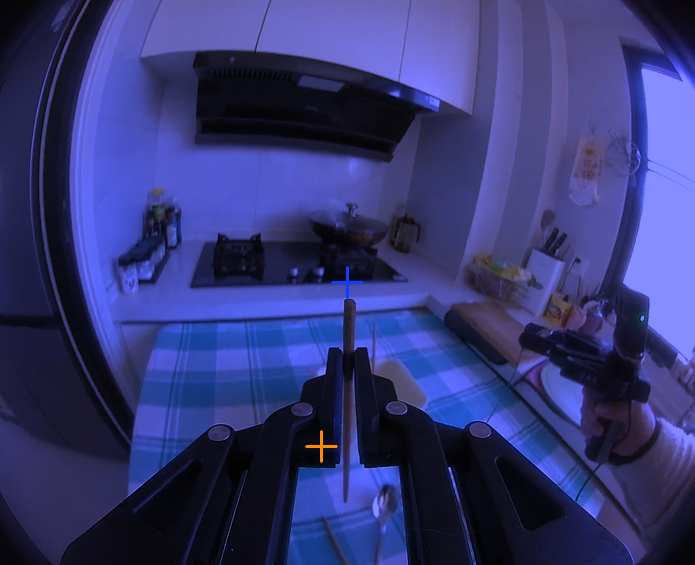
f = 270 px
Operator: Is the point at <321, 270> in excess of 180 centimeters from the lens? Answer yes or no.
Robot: No.
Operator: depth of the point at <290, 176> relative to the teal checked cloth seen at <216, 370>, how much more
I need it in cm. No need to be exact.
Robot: 60
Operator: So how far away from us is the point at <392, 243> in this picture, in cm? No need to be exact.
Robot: 139
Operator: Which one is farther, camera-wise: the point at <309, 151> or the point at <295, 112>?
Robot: point at <309, 151>
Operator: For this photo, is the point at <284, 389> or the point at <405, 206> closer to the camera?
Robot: point at <284, 389>
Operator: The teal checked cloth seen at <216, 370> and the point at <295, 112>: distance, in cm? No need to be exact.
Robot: 92
